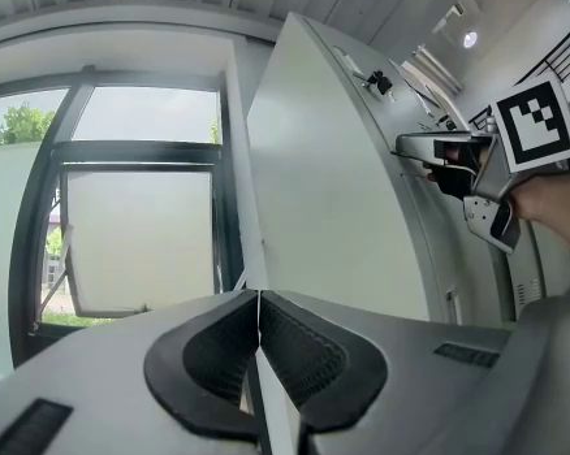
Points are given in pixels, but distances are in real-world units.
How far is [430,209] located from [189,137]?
3.848 ft

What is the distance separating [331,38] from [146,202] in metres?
1.007

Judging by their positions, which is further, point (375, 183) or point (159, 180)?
point (159, 180)

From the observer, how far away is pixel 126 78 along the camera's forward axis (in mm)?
812

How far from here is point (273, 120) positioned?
1.506 ft

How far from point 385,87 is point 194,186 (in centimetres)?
94.2

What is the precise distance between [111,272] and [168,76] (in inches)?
51.00

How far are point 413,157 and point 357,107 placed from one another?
10.1 centimetres

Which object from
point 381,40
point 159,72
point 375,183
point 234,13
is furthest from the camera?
point 381,40

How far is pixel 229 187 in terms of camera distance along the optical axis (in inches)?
33.93

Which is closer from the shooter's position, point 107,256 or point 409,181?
point 409,181

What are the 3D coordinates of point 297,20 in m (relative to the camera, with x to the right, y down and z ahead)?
(0.045, -0.468, 0.302)

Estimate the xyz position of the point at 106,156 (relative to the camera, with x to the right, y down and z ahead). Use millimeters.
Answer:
(-854, -310, 673)

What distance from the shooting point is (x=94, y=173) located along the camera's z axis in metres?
0.696

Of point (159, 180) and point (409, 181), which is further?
point (159, 180)

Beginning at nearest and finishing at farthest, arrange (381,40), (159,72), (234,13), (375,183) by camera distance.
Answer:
1. (375,183)
2. (234,13)
3. (159,72)
4. (381,40)

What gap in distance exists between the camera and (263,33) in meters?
0.911

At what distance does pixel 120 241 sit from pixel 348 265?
3.347 ft

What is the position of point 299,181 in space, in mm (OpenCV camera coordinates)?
(30, -90, 379)

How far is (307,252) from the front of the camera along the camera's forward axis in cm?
37.4

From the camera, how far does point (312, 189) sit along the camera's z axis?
343mm

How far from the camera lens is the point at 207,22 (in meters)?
0.746

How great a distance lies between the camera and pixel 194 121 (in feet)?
3.341
